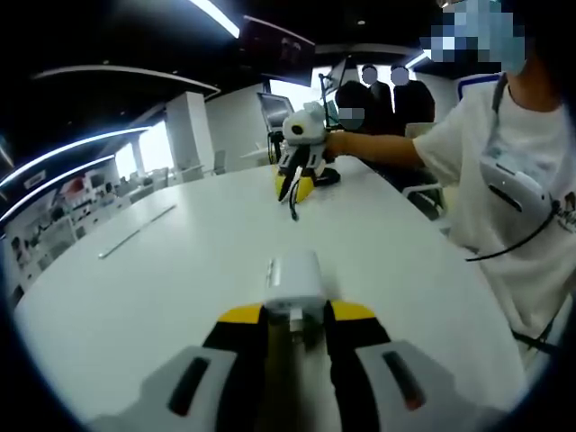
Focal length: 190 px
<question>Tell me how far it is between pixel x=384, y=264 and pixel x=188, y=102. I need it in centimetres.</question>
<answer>474.4</answer>
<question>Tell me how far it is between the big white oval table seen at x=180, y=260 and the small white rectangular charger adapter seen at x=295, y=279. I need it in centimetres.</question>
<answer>18.2</answer>
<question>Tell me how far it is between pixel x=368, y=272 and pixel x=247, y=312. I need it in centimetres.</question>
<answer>10.8</answer>
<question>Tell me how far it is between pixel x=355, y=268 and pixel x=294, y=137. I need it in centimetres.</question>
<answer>27.6</answer>
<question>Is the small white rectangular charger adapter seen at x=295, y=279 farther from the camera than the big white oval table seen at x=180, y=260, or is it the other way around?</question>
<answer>big white oval table</answer>
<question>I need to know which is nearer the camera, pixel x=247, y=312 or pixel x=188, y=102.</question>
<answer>pixel x=247, y=312</answer>
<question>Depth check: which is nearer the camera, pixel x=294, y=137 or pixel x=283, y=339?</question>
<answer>pixel x=283, y=339</answer>
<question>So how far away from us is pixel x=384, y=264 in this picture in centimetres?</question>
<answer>15.4</answer>
